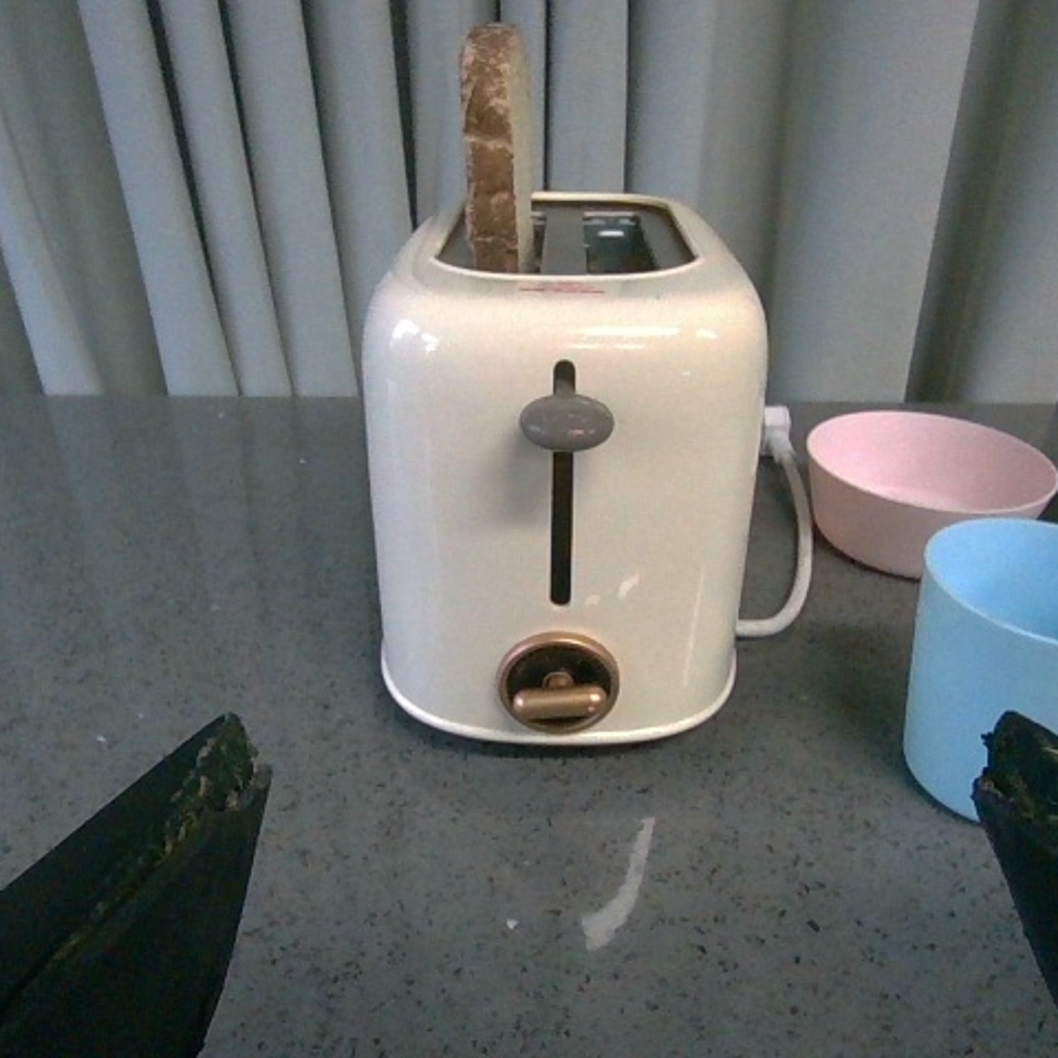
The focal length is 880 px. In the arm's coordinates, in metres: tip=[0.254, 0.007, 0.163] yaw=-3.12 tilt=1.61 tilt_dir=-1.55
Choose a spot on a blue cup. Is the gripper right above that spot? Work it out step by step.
Blue cup: at (1043, 655)
Spot straight below the gripper: below the picture
Gap right in the picture ~ 0.137 m
Gap up in the picture ~ 0.117 m
Picture right, in the arm's axes = (cos(yaw), sin(yaw)) = (cos(-3.12), sin(-3.12)) = (-1.000, -0.022)
Picture up, in the arm's axes = (-sin(yaw), cos(yaw)) = (0.022, -1.000)
Move = gap right * picture right + gap up * picture up = 0.137 * (-1.000, -0.022) + 0.117 * (0.022, -1.000) = (-0.134, -0.120) m
New position = tip + move = (0.254, 0.007) + (-0.134, -0.120) = (0.120, -0.113) m
Length of the move = sqrt((-0.134)**2 + (-0.120)**2) = 0.180 m
Lined up (within 0.02 m)? 0.180 >= 0.02, so no
